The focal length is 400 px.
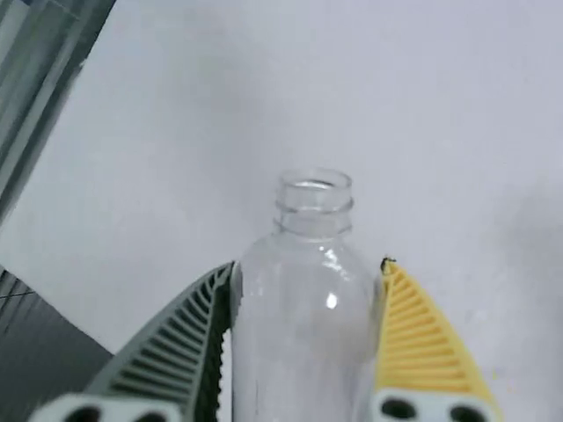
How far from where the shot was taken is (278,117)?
31.9 cm

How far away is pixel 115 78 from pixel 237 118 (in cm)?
13.1

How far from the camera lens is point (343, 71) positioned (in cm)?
30.6

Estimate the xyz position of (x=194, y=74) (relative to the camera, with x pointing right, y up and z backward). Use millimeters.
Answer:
(-76, 123, -344)

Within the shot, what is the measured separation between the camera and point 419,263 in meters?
0.281

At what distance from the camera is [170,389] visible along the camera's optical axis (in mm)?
94

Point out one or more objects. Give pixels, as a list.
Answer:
- clear bottle [304, 219]

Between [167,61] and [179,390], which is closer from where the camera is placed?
[179,390]

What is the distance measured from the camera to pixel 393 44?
295 millimetres

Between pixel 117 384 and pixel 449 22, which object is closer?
pixel 117 384

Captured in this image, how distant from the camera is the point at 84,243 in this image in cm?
36.6

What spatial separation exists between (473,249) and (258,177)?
0.549 ft

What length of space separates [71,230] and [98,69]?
0.503 ft

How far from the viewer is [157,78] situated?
355 millimetres

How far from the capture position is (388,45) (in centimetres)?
29.6

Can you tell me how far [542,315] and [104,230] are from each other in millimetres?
349

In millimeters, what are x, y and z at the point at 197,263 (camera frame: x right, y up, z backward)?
(-72, -39, -333)
